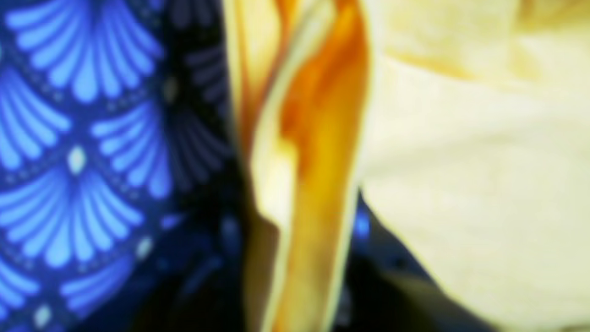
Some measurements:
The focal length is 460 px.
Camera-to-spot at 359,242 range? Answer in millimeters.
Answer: 93
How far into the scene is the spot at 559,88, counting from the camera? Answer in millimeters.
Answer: 135
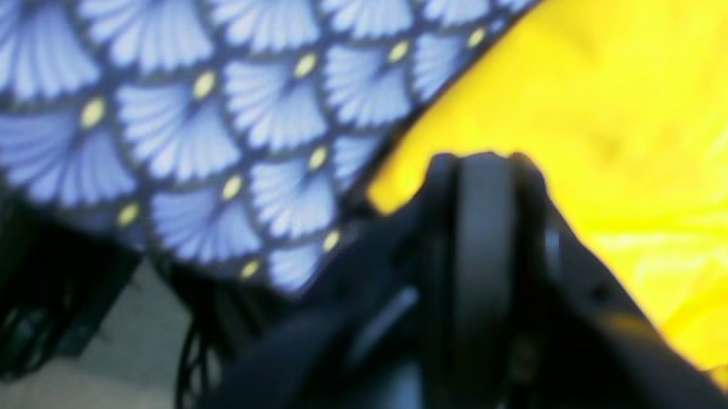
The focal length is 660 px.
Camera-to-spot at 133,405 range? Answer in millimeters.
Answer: 1093
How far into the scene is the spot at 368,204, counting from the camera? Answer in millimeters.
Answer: 210
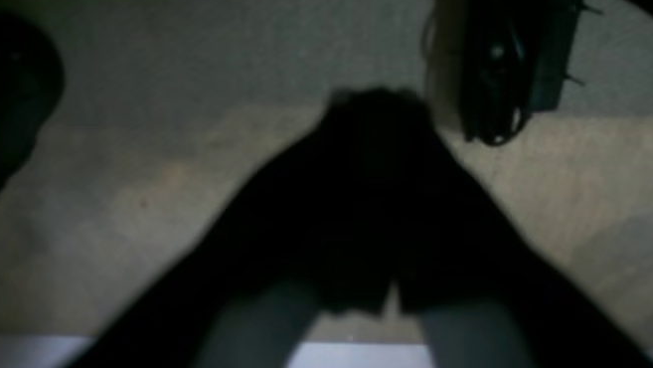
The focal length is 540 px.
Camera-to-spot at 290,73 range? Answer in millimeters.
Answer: 697
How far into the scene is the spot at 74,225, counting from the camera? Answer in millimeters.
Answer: 927
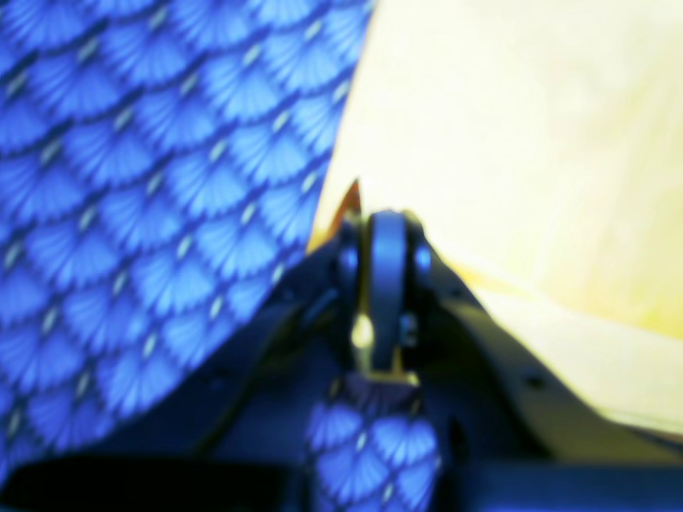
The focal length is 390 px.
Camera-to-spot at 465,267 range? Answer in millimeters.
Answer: 169
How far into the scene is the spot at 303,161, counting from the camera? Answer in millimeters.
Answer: 166
